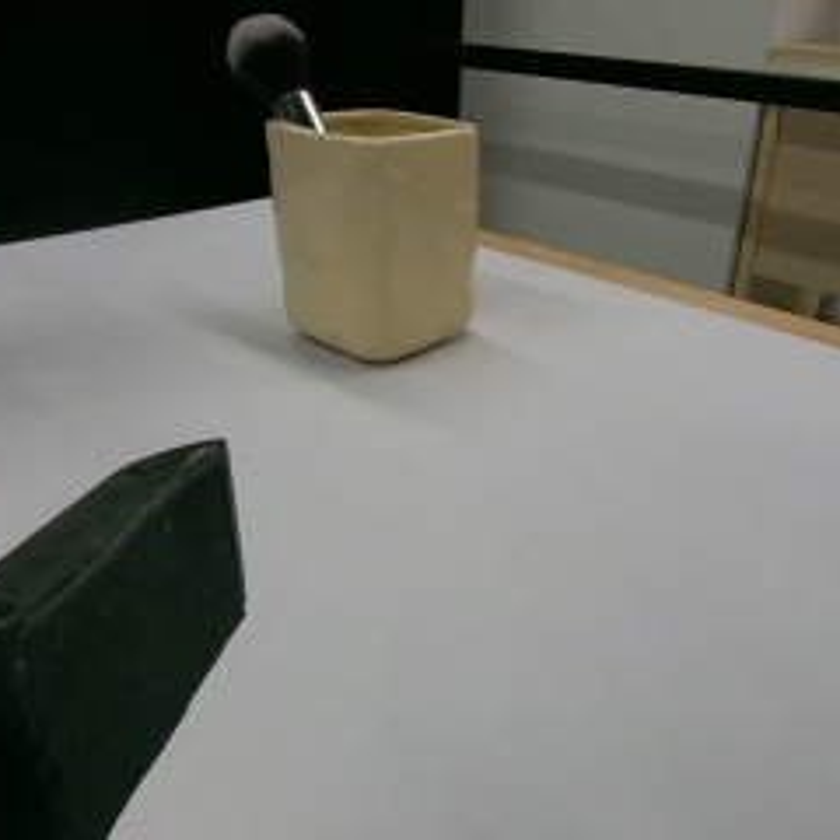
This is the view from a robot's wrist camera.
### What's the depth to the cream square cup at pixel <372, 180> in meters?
0.337

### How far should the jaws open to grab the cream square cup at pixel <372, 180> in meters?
0.097

